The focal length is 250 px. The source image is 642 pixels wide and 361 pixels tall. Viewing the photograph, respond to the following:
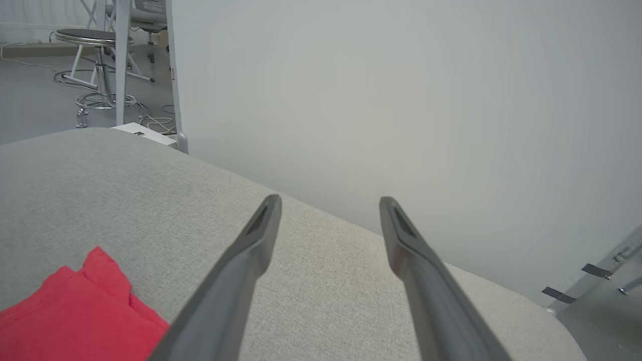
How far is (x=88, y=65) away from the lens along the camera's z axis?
2144mm

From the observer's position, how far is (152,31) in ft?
7.674

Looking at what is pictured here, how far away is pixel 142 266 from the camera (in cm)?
29.3

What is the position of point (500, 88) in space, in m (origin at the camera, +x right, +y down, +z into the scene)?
(0.327, -0.162, 0.431)

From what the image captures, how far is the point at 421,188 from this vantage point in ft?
1.884

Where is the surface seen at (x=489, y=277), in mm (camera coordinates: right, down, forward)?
(414, 237, 582)

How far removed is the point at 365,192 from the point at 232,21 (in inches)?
21.94

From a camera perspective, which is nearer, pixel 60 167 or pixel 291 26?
pixel 60 167

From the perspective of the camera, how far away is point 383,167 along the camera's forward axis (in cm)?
59.5

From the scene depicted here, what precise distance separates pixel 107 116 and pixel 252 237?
200.1 cm

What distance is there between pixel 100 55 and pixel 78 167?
1.312 m

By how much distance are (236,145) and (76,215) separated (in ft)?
1.611

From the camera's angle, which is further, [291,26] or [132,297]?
[291,26]

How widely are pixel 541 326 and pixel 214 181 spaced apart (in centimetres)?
60.9

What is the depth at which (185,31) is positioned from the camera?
701mm

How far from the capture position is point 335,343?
268mm

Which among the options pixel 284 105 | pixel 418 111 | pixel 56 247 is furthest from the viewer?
pixel 284 105

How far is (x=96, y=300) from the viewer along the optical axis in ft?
0.762

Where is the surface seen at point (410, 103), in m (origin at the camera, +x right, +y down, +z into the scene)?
(0.190, -0.158, 0.511)

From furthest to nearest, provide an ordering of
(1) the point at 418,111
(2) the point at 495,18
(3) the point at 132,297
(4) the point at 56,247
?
(1) the point at 418,111 → (2) the point at 495,18 → (4) the point at 56,247 → (3) the point at 132,297

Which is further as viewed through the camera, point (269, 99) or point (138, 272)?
point (269, 99)

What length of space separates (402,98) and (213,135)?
61.1 centimetres

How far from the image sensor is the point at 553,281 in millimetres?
519
